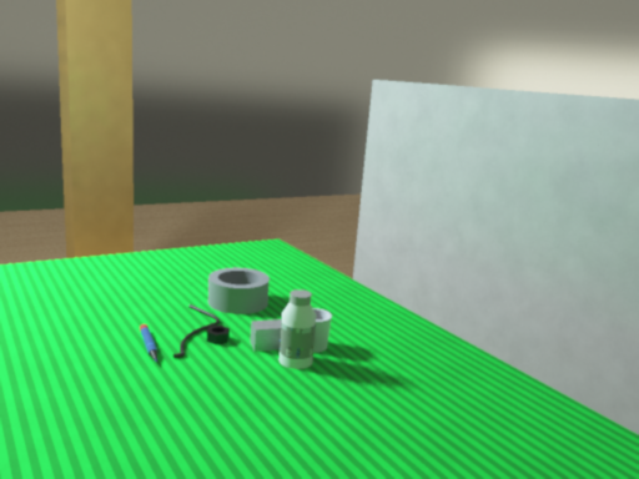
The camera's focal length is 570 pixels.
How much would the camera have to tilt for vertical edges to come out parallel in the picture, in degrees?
about 16 degrees

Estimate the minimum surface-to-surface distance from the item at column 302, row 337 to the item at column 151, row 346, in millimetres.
about 172 millimeters

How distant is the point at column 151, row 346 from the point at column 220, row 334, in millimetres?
about 102 millimeters

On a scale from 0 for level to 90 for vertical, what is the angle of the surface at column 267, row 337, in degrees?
about 90 degrees

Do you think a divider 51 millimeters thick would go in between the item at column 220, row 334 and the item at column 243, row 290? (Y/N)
Y

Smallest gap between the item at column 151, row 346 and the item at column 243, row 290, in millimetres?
about 135 millimeters

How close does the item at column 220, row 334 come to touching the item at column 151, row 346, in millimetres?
about 77 millimeters

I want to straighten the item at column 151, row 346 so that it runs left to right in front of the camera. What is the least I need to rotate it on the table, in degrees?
about 65 degrees

